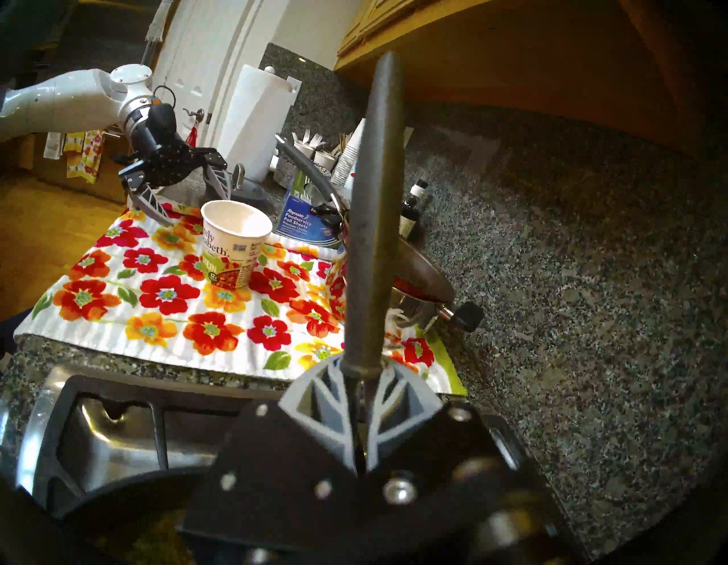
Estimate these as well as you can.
[request] If you cut the photo in half but wanted to keep the paper cup located at (226, 265), which half would you keep, right or left?
A) right
B) left
[reply] B
[request] A crop window starts centred on the image; to move it farther from the paper cup located at (226, 265), should it slide left or right?
A) right
B) left
[reply] A
[request] If you faced the camera, which of your ears, left or right, would be farther from the floral towel located at (137, 297)?
A) right
B) left
[reply] B
